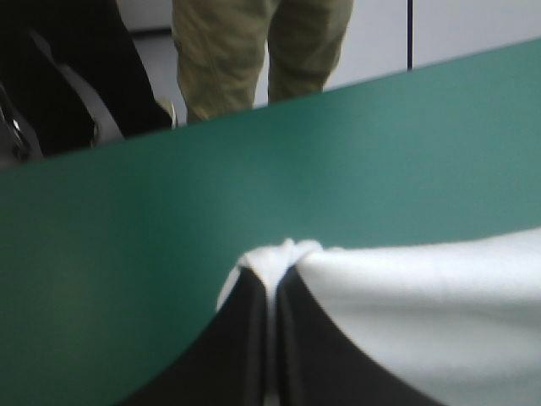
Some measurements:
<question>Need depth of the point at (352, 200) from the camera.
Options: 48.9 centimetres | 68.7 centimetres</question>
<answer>48.9 centimetres</answer>
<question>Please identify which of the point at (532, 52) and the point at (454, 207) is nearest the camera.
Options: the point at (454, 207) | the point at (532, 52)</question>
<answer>the point at (454, 207)</answer>
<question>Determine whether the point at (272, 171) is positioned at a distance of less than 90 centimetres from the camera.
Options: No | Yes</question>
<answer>Yes</answer>
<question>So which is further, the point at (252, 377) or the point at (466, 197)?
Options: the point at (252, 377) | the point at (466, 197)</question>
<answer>the point at (466, 197)</answer>
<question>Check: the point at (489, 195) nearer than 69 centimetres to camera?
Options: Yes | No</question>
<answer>Yes</answer>
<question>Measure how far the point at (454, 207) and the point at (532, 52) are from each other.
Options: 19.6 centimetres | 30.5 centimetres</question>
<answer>30.5 centimetres</answer>
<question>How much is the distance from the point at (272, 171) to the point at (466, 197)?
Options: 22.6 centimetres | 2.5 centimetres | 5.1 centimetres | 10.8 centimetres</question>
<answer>22.6 centimetres</answer>
